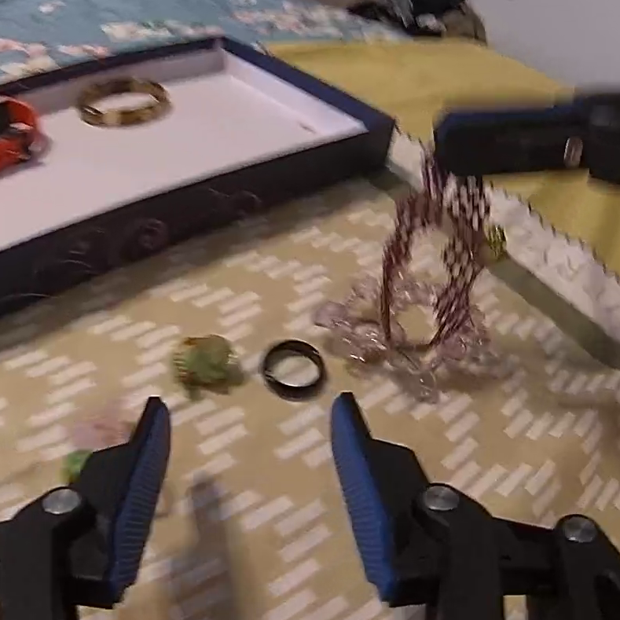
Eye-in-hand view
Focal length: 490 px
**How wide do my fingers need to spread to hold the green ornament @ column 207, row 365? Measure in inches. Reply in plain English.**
From the image, the width of the green ornament @ column 207, row 365 is estimated at 0.9 in.

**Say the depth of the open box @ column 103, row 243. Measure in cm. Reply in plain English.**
The camera sees the open box @ column 103, row 243 at a depth of 18.5 cm.

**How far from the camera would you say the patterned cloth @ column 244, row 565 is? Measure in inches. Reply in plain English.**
The distance between the lens and the patterned cloth @ column 244, row 565 is 4.6 in.

